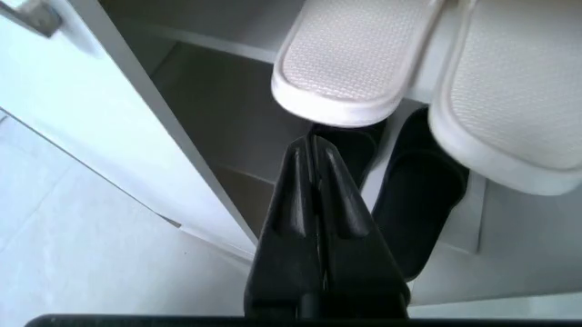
### What's the camera's distance to pixel (x=205, y=251)? [inches]
28 inches

